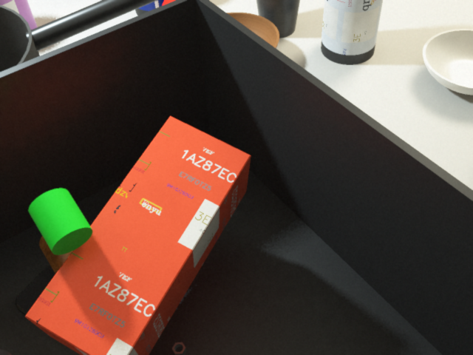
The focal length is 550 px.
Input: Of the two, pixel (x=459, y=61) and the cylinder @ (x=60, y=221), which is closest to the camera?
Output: The cylinder @ (x=60, y=221), by the look of it.
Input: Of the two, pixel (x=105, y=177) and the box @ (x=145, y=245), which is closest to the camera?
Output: The box @ (x=145, y=245), by the look of it.
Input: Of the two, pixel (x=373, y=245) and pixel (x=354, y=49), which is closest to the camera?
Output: Pixel (x=373, y=245), by the look of it.
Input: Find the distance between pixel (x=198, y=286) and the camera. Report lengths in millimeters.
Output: 484 mm or so.
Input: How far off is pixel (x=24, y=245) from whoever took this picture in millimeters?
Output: Estimated at 523 mm.
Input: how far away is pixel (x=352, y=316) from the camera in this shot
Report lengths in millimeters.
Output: Roughly 458 mm.
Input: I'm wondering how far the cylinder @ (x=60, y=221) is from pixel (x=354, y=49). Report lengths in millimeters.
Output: The distance is about 448 mm.
